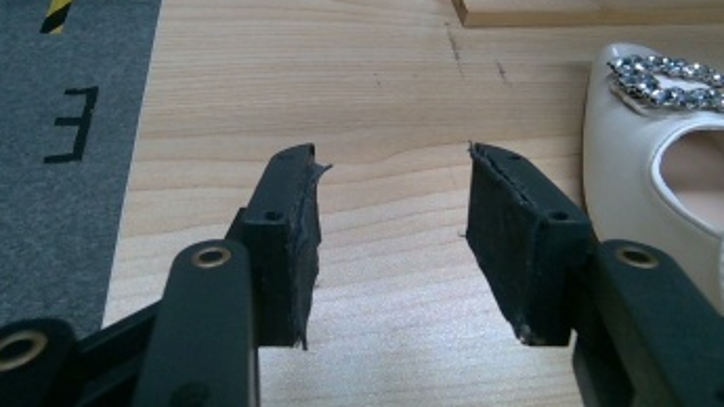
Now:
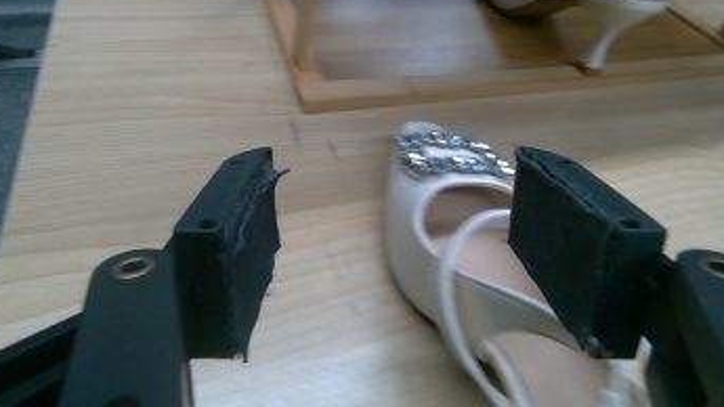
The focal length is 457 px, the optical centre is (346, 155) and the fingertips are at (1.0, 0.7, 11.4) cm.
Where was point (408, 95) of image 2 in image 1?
[597, 14]
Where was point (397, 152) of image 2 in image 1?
[609, 79]
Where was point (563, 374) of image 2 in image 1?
out of view
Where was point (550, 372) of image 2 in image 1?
out of view
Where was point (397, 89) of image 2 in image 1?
[583, 5]
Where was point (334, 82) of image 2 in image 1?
out of view
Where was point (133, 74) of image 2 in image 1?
out of view
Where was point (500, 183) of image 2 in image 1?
out of view
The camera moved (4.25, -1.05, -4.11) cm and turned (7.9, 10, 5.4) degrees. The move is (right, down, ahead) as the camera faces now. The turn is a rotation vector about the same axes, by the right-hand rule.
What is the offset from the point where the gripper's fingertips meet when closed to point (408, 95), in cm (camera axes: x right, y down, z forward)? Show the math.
In image 1: (597, 14)
Lens distortion: small
Without the rotation = (597, 14) rotated by (-7.9, -10, -5.4) degrees = (485, 71)
Shift in x = 485 - 408 = 77 px
Pixels from centre = 485 - 346 = 139 px
Depth = (focal length · move right - pixels from centre · move ahead) / shift = (457 · 4.25 - 139 · (-4.11)) / 77 = (1942.25 - (-571.29)) / 77 = 2513.54 / 77 = 32.6 cm
Right of the camera = (x - centre x) · depth / focal length = (408 - 346) · 32.6 / 457 = 4.4 cm
Down from the camera = (y - centre y) · depth / focal length = (95 - 155) · 32.6 / 457 = -4.3 cm
From the fingertips = (right, down, depth) - fingertips = (4.4, -4.3, 32.6) - (1.0, 0.7, 11.4) = (3.4, -5.0, 21.2) cm
Between the fingers? no
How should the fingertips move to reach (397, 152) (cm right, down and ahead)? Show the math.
In image 1: (609, 79)
Lens distortion: small
Without the rotation = (609, 79) rotated by (-7.9, -10, -5.4) degrees = (504, 128)
Shift in x = 504 - 397 = 107 px
Pixels from centre = 504 - 346 = 158 px
Depth = (focal length · move right - pixels from centre · move ahead) / shift = (457 · 4.25 - 158 · (-4.11)) / 107 = (1942.25 - (-649.38)) / 107 = 2591.63 / 107 = 24.2 cm
Right of the camera = (x - centre x) · depth / focal length = (397 - 346) · 24.2 / 457 = 2.7 cm
Down from the camera = (y - centre y) · depth / focal length = (152 - 155) · 24.2 / 457 = -0.2 cm
From the fingertips = (right, down, depth) - fingertips = (2.7, -0.2, 24.2) - (1.0, 0.7, 11.4) = (1.7, -0.9, 12.8) cm
Between the fingers? no
